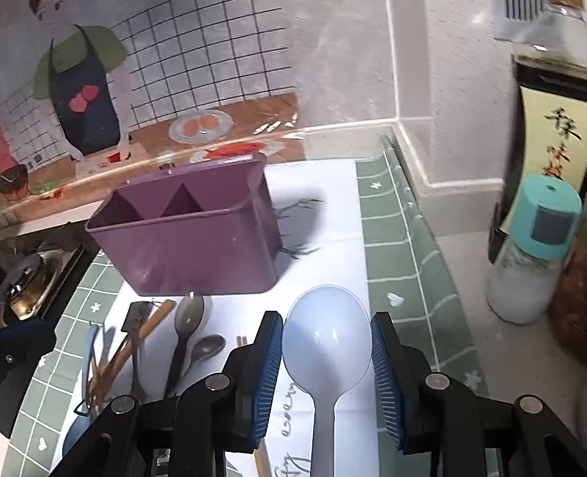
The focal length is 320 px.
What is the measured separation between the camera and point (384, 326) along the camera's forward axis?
0.105 meters

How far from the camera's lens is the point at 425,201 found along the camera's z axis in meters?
0.301

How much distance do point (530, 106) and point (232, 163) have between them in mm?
267

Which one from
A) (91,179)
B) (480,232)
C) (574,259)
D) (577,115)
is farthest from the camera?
(91,179)

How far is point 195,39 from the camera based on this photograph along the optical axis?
15.76 inches

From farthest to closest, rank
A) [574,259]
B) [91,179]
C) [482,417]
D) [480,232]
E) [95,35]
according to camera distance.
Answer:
[91,179], [95,35], [480,232], [574,259], [482,417]

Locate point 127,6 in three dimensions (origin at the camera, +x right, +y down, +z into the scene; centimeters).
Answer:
(-27.6, -36.3, 35.9)

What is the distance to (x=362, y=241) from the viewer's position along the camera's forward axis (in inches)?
13.43

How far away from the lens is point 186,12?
372mm

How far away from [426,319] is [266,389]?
0.204 metres

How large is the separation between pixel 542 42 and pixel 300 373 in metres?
0.324

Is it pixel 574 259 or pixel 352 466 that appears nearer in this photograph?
pixel 352 466

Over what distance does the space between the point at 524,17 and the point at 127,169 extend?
640 mm

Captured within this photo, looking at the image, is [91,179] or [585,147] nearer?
[585,147]

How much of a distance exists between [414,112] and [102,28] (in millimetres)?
512

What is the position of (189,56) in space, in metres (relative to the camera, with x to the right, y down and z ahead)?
(-0.166, -0.277, 0.418)

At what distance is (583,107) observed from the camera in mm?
141

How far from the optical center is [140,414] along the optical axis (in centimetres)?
6.7

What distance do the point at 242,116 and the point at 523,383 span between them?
1.629ft

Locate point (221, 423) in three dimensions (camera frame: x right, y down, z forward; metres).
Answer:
(-0.019, 0.045, 0.069)

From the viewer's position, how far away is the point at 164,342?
0.950 ft

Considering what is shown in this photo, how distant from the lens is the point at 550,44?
0.180m

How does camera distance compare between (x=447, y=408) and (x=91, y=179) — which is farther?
(x=91, y=179)
